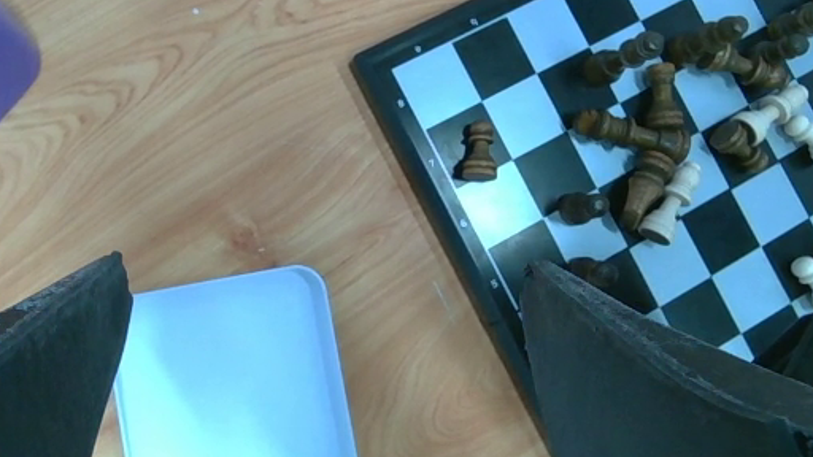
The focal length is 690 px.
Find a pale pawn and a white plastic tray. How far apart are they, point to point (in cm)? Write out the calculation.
Pale pawn: pixel (658, 224), depth ≈ 32.0 cm
White plastic tray: pixel (227, 387), depth ≈ 31.6 cm
Offset in the image plane ≈ 21.4 cm
Depth offset = 32.0 − 31.6 = 0.4 cm
Straight-line distance = √(offset in the image plane² + depth offset²) = √(21.4² + 0.4²) = 21.4 cm
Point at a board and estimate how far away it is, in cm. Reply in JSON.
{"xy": [485, 65], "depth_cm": 33.2}
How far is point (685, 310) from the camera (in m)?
0.33
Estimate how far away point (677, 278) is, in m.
0.33
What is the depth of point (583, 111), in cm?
32.3
